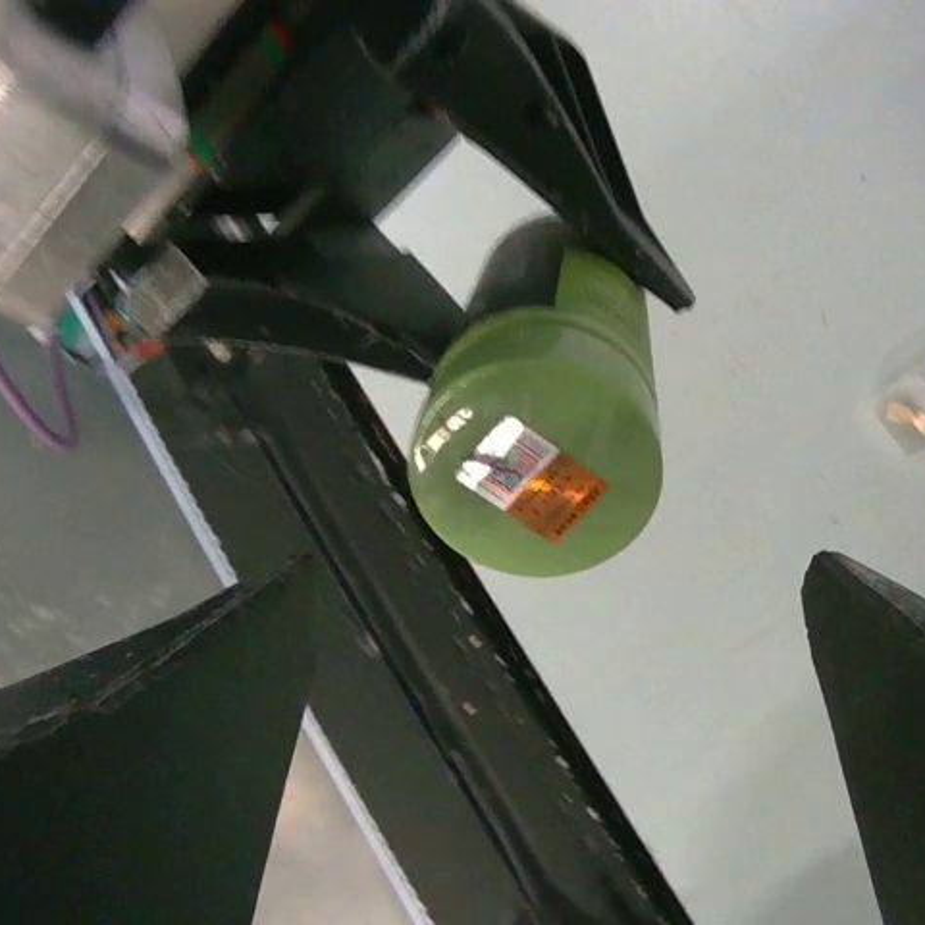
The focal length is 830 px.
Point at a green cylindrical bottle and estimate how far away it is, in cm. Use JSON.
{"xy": [538, 422], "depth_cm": 15.1}
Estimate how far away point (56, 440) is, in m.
0.55
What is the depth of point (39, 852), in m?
0.07
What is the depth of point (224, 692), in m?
0.10
